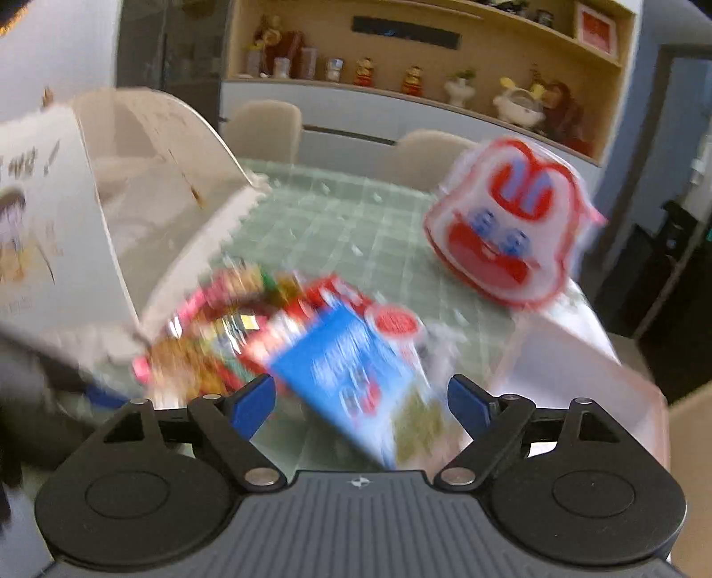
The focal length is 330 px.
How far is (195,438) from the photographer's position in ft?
0.241

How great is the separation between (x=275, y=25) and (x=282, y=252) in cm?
149.3

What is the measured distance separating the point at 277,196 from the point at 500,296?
1.376 feet

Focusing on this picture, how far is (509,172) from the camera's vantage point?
0.359m

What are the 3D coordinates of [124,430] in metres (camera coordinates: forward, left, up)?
(0.063, 0.059, -0.034)

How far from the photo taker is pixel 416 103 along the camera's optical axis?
3.790 feet

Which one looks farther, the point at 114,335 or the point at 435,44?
the point at 435,44

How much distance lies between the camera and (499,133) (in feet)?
3.765

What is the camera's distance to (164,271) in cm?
35.9

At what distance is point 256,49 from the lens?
120.6cm

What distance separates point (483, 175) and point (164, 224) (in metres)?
0.463

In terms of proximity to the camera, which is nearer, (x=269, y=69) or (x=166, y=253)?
(x=166, y=253)

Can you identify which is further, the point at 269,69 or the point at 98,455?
the point at 269,69

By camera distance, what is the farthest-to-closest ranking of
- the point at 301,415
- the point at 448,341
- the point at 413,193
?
the point at 413,193, the point at 448,341, the point at 301,415

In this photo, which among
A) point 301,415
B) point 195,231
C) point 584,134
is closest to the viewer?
point 301,415

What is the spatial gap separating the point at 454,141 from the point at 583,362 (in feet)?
2.716

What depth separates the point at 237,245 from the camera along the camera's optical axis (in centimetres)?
43.5

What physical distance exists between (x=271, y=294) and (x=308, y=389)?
6.26 inches

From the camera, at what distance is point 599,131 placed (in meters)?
1.028

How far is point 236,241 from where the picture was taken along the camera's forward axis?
1.450 ft

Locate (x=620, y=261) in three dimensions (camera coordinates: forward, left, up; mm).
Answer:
(1751, -1782, 240)

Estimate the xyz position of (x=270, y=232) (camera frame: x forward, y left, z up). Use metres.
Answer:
(0.477, 0.134, 0.096)

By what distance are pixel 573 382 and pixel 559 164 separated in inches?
10.14
